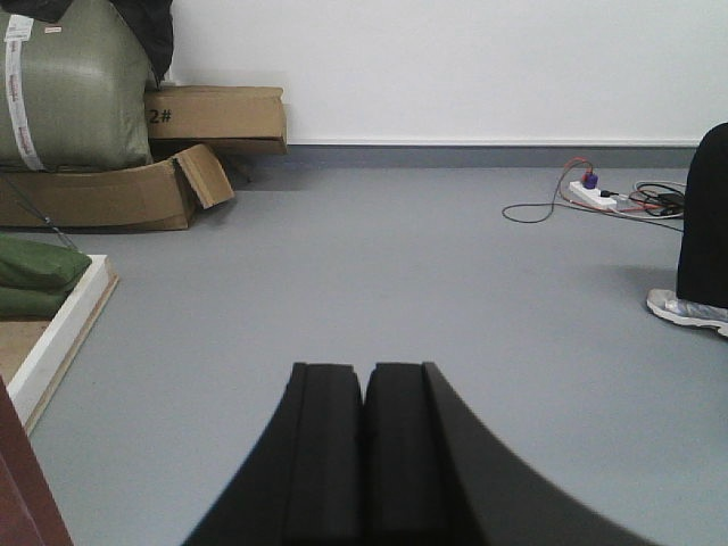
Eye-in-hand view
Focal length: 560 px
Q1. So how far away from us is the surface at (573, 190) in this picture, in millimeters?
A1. That's 2295 mm.

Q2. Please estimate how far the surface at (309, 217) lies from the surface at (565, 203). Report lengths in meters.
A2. 1.014 m or so.

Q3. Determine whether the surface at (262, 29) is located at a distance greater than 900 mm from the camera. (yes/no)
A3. yes

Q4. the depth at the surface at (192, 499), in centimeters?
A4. Close to 110.4 cm.

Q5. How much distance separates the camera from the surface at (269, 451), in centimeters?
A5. It's 9.7 cm away.

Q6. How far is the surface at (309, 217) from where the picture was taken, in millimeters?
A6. Roughly 2103 mm.

